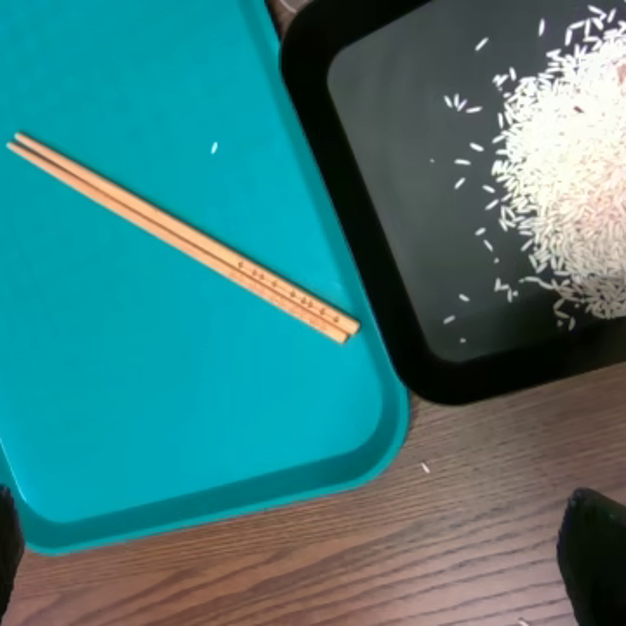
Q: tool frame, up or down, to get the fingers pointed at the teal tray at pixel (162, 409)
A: down
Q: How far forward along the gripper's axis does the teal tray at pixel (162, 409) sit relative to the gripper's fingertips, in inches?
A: 8.5 inches
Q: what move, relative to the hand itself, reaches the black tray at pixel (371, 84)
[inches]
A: 1.5 inches to the right, 2.3 inches up, 8.7 inches forward
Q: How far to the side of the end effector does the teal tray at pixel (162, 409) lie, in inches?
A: 3.0 inches to the left
